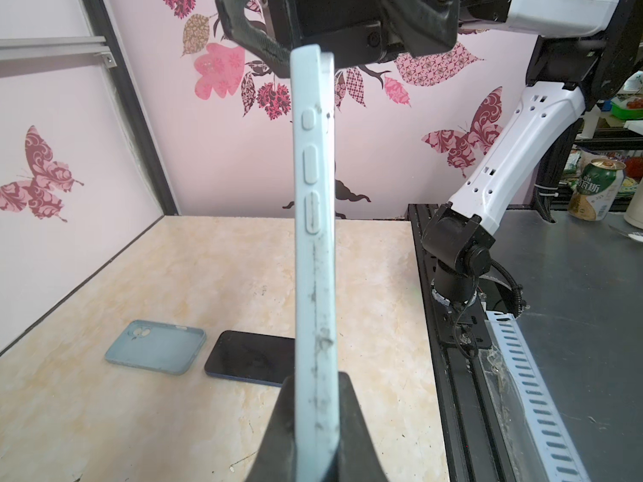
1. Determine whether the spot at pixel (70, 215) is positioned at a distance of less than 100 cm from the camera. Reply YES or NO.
YES
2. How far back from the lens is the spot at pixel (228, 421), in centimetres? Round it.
37 cm
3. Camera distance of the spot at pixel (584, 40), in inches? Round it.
13 in
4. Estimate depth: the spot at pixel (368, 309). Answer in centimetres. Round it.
50 cm
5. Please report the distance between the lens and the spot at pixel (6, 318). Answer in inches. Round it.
20 in
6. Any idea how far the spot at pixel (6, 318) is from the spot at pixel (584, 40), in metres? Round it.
0.98 m
